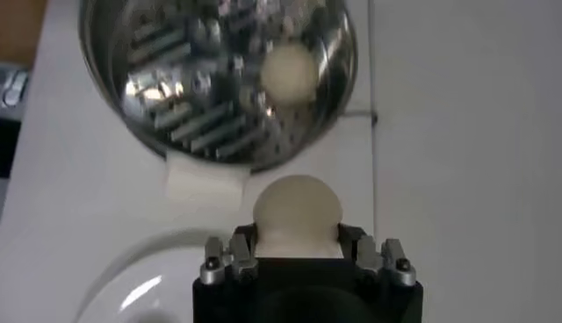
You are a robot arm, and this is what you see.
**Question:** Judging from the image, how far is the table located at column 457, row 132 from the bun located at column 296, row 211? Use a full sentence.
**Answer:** The 3D distance between the table located at column 457, row 132 and the bun located at column 296, row 211 comes to 58.9 centimeters.

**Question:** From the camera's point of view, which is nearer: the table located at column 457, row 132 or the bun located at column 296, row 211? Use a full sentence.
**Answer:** Checking the table located at column 457, row 132 against the bun located at column 296, row 211, the one with less depth is the bun.

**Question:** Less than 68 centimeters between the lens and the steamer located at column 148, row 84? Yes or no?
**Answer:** Yes.

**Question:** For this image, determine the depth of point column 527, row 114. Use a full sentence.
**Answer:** Point column 527, row 114 lies at roughly 72.3 centimeters from the camera.

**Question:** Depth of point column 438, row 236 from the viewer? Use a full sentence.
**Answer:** Relative to the camera, point column 438, row 236 sits at a depth of 59.1 centimeters.

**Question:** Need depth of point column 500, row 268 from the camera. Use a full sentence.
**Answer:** The camera sees point column 500, row 268 at a depth of 61.5 centimeters.

